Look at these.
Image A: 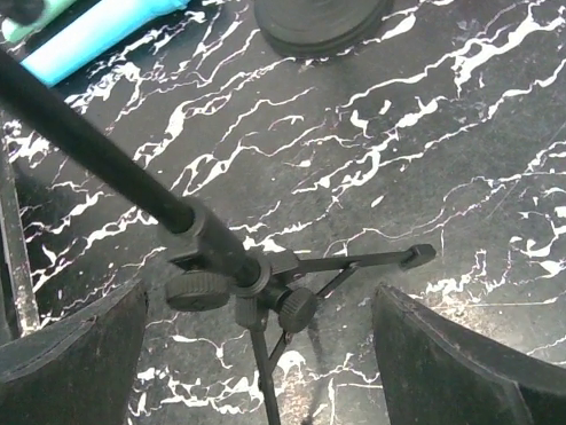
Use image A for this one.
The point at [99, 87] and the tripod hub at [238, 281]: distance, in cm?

approx. 30.9 cm

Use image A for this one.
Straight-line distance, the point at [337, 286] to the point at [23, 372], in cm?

approx. 23.8 cm

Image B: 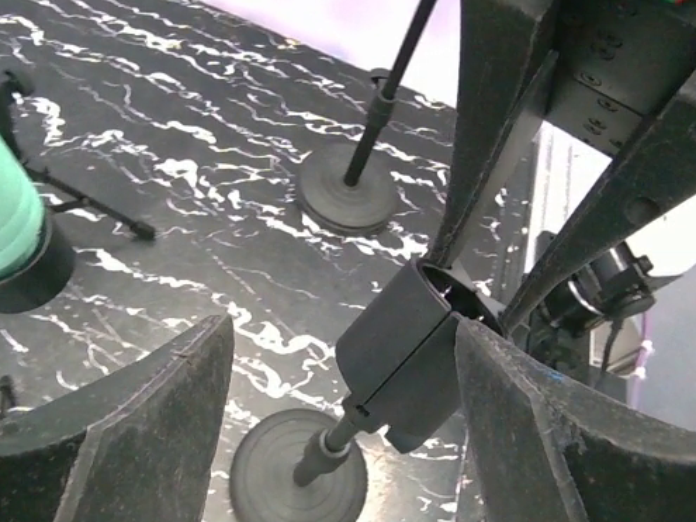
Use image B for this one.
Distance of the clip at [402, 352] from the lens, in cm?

approx. 15.6 cm

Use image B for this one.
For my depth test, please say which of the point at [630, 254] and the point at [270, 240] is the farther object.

the point at [270, 240]

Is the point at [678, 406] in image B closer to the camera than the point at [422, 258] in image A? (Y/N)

N

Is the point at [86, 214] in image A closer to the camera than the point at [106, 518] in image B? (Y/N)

N

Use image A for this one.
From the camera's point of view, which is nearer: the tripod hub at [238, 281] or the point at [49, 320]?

the tripod hub at [238, 281]

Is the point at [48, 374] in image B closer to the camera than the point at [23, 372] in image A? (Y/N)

N

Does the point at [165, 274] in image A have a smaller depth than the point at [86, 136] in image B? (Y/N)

Y

